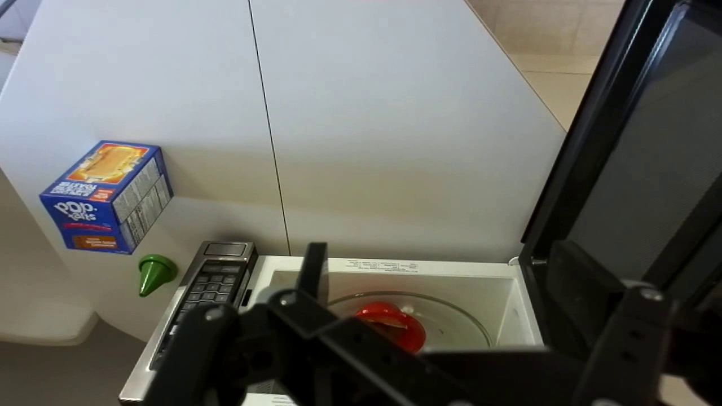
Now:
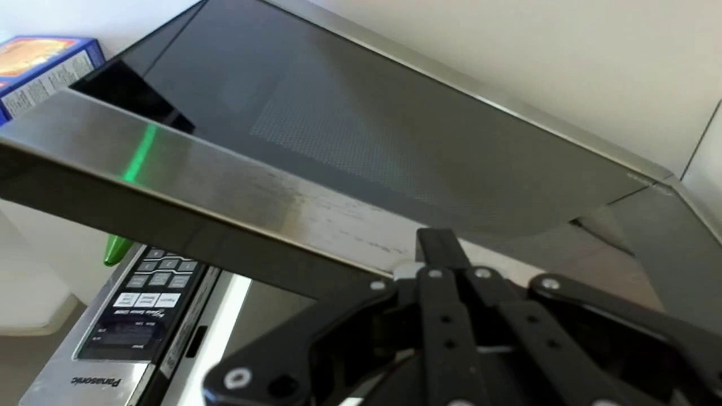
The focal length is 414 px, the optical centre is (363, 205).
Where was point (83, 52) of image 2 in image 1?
[153, 160]
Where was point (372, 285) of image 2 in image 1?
on the gripper
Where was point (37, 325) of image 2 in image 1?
[68, 338]
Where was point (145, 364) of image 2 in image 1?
hidden
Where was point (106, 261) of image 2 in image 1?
[140, 293]
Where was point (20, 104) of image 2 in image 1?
[120, 203]
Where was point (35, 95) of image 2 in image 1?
[127, 195]
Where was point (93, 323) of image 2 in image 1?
[158, 347]
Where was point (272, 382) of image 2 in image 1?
on the gripper
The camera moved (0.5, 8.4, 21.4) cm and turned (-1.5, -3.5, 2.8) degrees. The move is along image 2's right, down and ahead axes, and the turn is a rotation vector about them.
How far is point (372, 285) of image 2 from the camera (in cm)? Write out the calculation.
Same point in image 1: it moves with the camera, so can't triangulate
Estimated depth: about 11.9 cm
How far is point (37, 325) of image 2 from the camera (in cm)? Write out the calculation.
Same point in image 1: (68, 338)
Lens distortion: small
Without the rotation = (68, 338) rotated by (1.5, 3.5, -2.8) degrees = (113, 334)
Disparity in x = 113 - 37 = 76 px
Pixels from centre = 113 - 363 = -250 px
Depth = (focal length * move right - pixels from centre * move ahead) / disparity = (414 * 0.5 - (-250) * 21.4) / 76 = (207 - (-5350)) / 76 = 5557 / 76 = 73.1 cm
